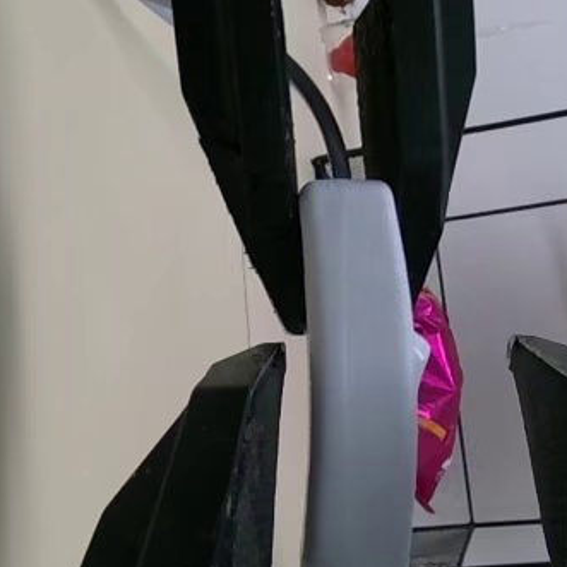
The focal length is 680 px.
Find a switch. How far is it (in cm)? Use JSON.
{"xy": [358, 387], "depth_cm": 8.4}
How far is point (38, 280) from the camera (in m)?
0.174
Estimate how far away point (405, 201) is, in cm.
10.1
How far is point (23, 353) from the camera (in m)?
0.165
